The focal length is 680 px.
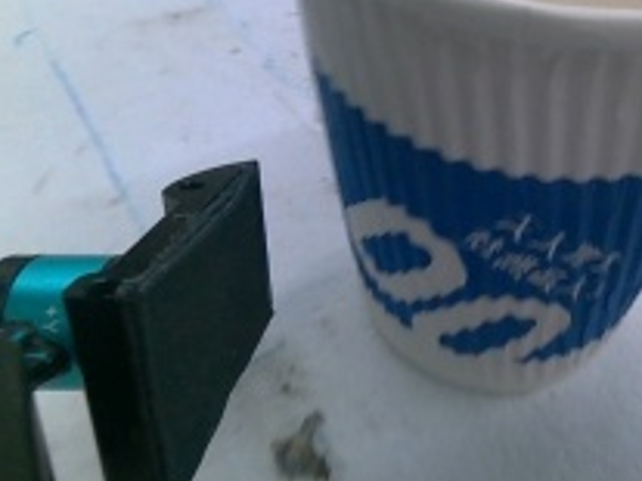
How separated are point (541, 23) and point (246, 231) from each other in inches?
2.09

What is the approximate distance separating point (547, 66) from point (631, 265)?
46 mm

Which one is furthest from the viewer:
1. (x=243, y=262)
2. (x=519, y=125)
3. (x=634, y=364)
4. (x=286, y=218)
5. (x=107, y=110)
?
(x=107, y=110)

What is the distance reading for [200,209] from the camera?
0.090 m

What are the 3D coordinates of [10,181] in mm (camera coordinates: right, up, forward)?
(-76, 15, 186)

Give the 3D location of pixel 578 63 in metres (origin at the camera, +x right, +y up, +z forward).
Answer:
(0.025, 0.017, 0.061)

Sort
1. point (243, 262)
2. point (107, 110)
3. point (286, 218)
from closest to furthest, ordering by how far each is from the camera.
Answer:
point (243, 262), point (286, 218), point (107, 110)

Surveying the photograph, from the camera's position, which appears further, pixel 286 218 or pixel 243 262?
pixel 286 218

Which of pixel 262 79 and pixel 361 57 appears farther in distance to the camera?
pixel 262 79

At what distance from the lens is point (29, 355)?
0.259ft

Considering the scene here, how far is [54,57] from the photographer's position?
0.221 m

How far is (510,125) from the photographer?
71 millimetres

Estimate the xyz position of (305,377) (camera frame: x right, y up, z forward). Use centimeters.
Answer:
(-0.2, -2.7, 14.1)

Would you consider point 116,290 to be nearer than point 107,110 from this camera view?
Yes

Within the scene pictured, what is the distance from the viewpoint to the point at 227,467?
0.132 metres

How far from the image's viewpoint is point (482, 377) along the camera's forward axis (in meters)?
0.126

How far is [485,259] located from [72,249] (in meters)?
0.110

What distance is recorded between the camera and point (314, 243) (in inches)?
6.45

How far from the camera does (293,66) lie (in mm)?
210

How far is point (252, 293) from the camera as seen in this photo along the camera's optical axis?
0.329 feet

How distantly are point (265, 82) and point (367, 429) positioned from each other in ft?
0.374

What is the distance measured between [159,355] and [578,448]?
0.284 ft

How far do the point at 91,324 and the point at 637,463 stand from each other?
0.331ft
